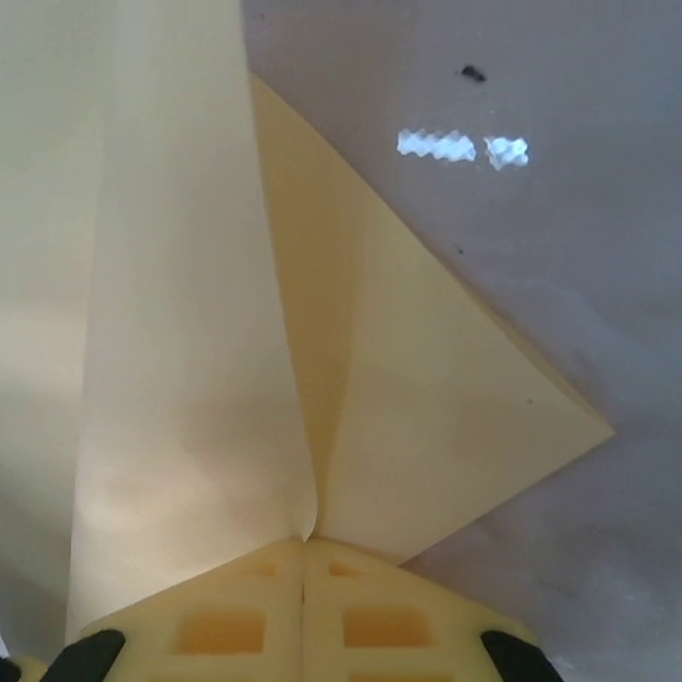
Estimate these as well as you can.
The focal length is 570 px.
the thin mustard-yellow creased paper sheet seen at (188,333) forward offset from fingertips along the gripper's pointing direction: 0.7 cm
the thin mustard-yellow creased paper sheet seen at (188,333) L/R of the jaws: left
